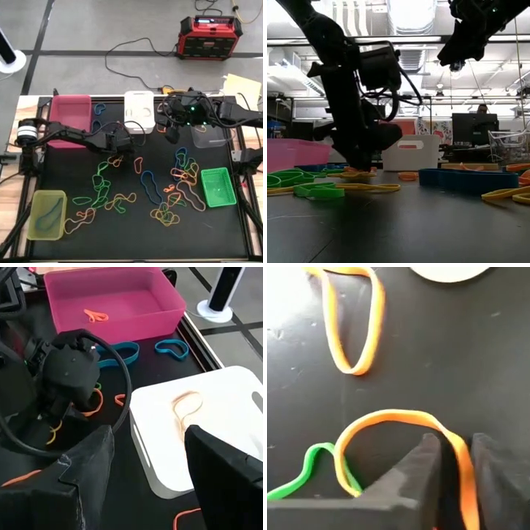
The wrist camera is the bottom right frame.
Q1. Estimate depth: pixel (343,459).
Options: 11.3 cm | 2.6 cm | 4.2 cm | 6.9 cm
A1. 11.3 cm

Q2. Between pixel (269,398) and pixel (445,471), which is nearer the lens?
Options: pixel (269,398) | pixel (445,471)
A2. pixel (445,471)

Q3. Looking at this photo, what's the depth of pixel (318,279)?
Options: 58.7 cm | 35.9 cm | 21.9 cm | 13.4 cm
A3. 13.4 cm

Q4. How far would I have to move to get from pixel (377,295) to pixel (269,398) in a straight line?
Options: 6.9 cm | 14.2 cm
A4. 6.9 cm

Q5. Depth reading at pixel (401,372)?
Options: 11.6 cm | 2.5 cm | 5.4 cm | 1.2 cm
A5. 11.6 cm

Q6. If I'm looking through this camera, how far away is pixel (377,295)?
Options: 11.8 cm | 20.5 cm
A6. 11.8 cm

